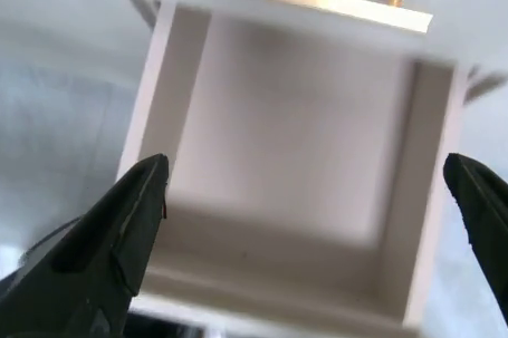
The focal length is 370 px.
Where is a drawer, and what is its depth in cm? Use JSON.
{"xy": [302, 124], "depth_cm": 53.4}
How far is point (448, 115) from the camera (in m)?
0.40
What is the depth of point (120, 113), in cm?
89.5
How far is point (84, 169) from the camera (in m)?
0.89
